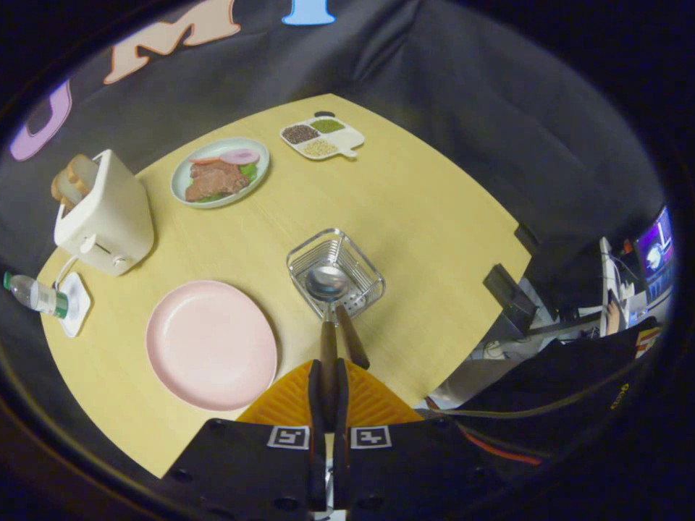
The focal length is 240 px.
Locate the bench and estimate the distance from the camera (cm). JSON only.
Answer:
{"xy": [415, 217], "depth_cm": 41.7}

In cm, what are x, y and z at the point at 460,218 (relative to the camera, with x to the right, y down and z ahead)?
(22.8, -9.8, 43.6)

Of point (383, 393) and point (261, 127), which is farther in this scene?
point (261, 127)

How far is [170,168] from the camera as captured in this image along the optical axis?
1.262 ft

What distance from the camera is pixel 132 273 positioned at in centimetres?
28.1

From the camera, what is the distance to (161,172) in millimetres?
375

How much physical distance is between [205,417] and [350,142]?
653mm

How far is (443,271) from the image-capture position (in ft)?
1.240

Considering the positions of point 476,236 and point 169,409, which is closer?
point 169,409

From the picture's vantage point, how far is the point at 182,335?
0.261 metres

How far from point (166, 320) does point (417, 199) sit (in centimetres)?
49.6

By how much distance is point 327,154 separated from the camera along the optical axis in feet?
1.455

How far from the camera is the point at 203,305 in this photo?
0.286m

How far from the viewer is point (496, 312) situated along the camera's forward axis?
0.358m

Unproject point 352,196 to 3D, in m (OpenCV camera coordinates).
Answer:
(0.010, -0.134, 0.418)

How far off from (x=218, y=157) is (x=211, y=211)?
0.505ft

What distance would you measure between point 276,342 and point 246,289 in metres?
0.098

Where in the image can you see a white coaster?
(76, 305)

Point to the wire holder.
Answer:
[336,272]
